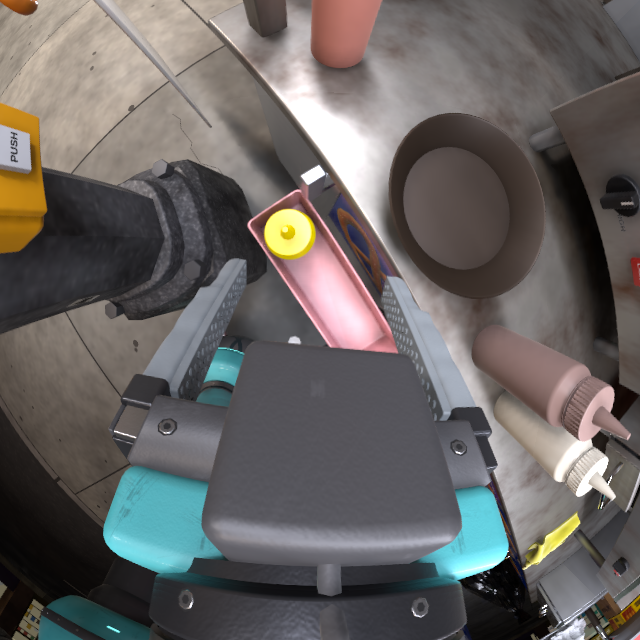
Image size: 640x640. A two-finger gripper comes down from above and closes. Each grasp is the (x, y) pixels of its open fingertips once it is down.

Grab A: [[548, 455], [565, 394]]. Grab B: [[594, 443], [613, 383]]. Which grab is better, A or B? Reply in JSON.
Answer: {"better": "B", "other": "misses"}

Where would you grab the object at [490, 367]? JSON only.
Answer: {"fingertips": [[581, 447], [614, 384]]}

